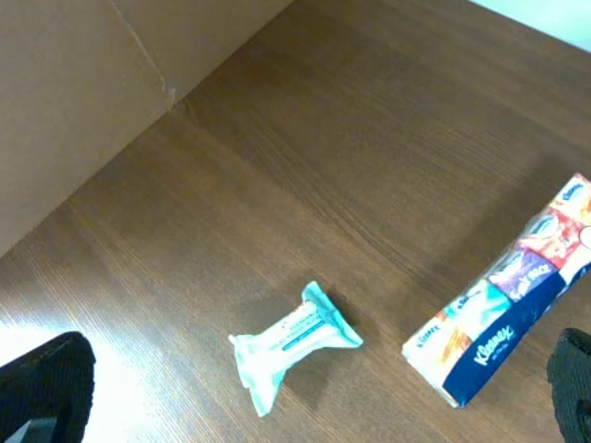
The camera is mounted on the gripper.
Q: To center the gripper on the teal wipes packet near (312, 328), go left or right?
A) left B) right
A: A) left
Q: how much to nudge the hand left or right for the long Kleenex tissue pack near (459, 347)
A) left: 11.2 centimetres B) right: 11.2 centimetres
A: B) right: 11.2 centimetres
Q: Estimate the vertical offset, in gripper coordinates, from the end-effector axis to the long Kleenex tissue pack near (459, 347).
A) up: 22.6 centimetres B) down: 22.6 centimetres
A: B) down: 22.6 centimetres
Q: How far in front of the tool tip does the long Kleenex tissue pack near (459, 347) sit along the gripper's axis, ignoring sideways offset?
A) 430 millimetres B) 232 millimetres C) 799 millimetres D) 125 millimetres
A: B) 232 millimetres
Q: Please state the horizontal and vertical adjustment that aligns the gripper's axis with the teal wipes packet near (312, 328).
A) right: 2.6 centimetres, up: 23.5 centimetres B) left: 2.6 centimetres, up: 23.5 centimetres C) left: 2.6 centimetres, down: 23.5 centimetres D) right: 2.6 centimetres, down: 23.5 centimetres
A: C) left: 2.6 centimetres, down: 23.5 centimetres
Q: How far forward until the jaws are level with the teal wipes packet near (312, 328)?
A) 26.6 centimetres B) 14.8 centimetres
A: A) 26.6 centimetres
